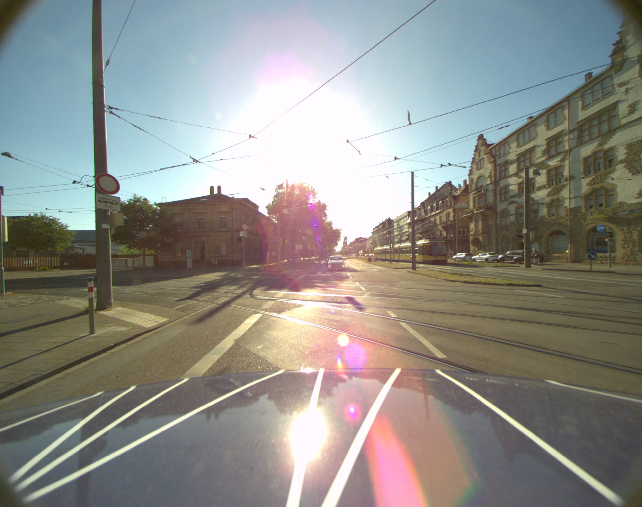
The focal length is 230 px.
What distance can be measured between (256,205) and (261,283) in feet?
111

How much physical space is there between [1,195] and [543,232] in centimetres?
4536

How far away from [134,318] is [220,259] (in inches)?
1210

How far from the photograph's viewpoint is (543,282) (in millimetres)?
10702

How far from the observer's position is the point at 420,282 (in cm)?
1176

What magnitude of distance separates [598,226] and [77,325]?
1330 inches

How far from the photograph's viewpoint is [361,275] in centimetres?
1619

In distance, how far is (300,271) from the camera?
2376 centimetres

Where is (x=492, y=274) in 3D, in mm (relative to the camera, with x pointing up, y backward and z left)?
(-1185, -14325, -10785)

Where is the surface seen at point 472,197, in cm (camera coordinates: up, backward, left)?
(1078, -4174, -2776)

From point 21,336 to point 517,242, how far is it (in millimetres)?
43942

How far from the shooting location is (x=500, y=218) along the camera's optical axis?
116ft

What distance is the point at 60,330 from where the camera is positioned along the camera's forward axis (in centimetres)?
507

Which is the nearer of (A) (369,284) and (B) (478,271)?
(A) (369,284)

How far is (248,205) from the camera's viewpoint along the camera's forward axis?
3672cm

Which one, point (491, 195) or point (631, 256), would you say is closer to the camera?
point (631, 256)

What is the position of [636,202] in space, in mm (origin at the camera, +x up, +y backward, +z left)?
(4628, -19433, -27096)

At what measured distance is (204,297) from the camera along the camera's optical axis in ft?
29.9

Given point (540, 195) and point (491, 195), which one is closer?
point (540, 195)

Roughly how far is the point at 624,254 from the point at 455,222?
94.6 feet

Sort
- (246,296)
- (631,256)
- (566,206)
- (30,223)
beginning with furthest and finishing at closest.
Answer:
(30,223) > (566,206) > (631,256) > (246,296)

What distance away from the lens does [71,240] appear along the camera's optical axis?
2894 centimetres

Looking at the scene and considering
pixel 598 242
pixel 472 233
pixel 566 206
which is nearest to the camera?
pixel 598 242
